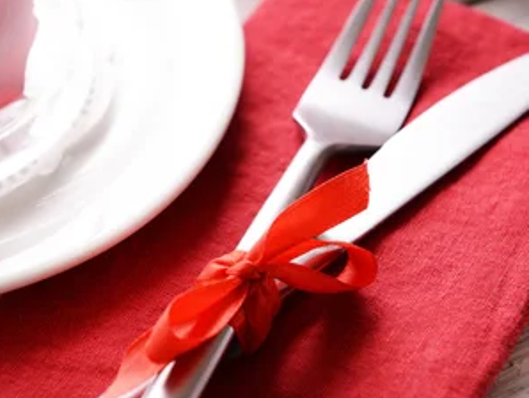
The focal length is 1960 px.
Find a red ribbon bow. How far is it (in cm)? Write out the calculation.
Position in the image: (256, 281)
Opposite edges: (107, 391), (366, 203)
Size in the image = √((366 − 107)² + (391 − 203)²) = 320 px
Actual size ≈ 6.9 cm
Distance from the camera = focal length × actual size / size in the image = 1960 × 6.9 / 320 = 42.3 cm
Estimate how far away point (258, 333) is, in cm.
42.4
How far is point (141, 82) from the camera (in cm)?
49.8
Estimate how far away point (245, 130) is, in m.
0.487
